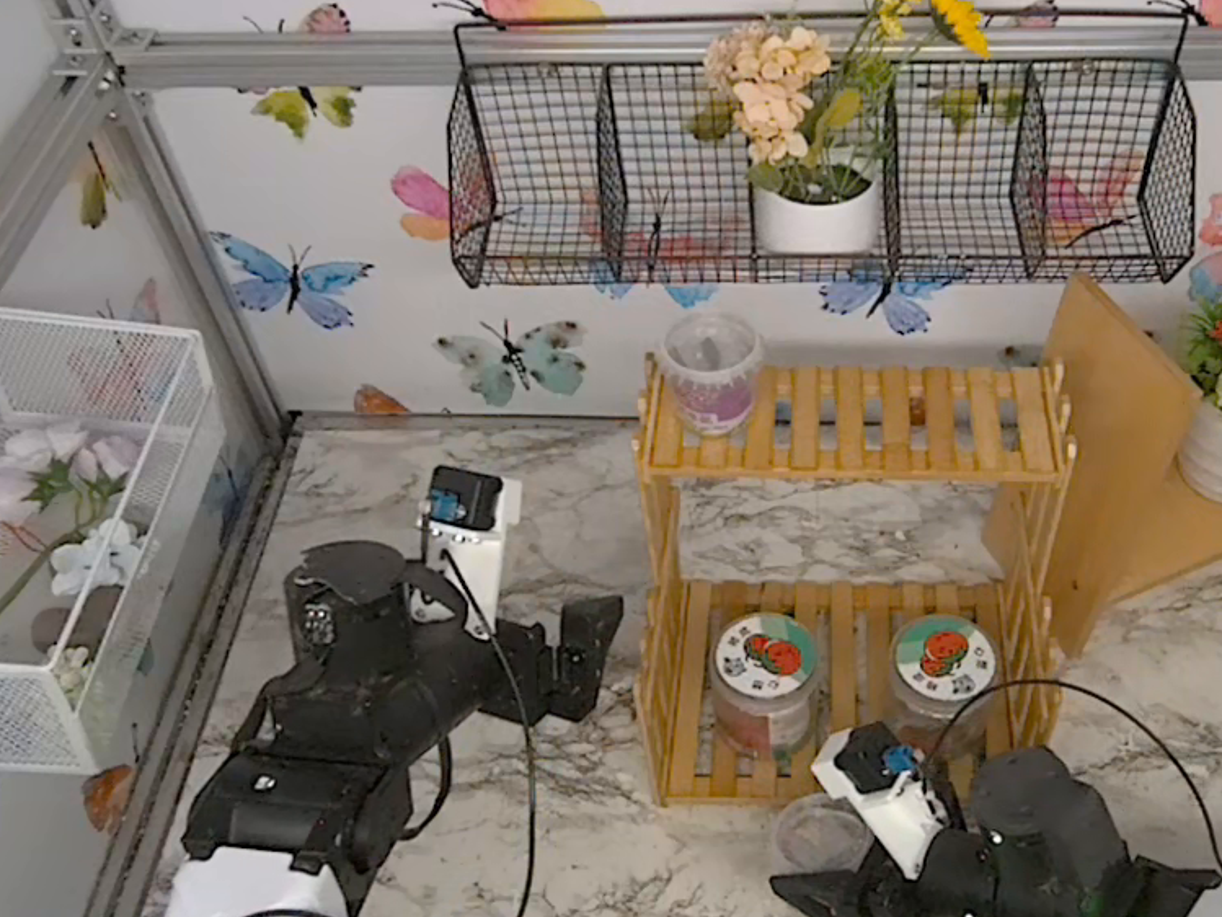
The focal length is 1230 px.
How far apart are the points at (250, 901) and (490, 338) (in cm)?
77.3
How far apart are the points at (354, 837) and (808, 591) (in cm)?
58.2
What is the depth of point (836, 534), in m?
1.146
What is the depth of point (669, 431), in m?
0.842
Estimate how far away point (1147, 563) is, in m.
1.031
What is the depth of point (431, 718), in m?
0.646
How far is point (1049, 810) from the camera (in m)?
0.654
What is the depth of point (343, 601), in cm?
56.8
